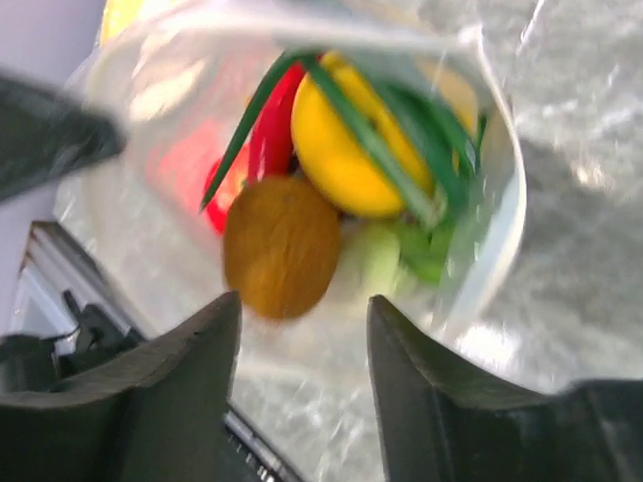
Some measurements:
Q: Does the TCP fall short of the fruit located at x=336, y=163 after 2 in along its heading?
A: yes
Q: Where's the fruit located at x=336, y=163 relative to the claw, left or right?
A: The answer is right.
